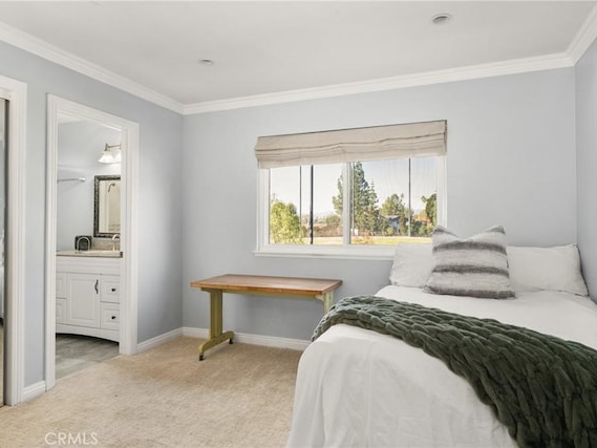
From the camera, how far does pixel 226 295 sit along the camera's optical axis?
3931mm

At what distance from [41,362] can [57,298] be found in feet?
4.87

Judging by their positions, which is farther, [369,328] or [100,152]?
[100,152]

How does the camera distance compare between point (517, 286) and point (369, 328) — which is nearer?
point (369, 328)

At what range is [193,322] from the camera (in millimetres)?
4101

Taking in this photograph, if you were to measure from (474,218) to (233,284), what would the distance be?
6.67ft

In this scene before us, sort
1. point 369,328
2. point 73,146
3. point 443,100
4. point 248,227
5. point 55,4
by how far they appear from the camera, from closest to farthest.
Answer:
point 369,328 < point 55,4 < point 443,100 < point 248,227 < point 73,146

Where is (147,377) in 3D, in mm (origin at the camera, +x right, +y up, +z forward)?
(-1157, -1173, 2991)

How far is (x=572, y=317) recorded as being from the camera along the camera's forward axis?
1.89 meters

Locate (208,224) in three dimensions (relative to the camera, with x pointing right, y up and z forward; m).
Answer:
(-0.94, 0.00, 4.06)

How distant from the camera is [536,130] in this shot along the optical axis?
9.83ft

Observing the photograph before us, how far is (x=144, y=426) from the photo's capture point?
2.26 meters

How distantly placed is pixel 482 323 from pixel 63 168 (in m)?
4.87

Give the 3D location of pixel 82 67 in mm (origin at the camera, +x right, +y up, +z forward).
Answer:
(-1665, 1204, 3007)

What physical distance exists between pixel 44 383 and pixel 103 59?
239cm

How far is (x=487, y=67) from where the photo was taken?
10.1 feet

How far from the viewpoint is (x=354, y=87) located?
3.49 meters

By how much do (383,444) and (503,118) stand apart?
2.70 meters

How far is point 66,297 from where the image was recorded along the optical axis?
3994 mm

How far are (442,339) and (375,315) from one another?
1.05 feet

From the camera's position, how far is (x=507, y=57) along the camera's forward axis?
2944 millimetres

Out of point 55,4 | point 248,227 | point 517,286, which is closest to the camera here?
point 55,4

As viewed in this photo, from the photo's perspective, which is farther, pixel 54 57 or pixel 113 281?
pixel 113 281
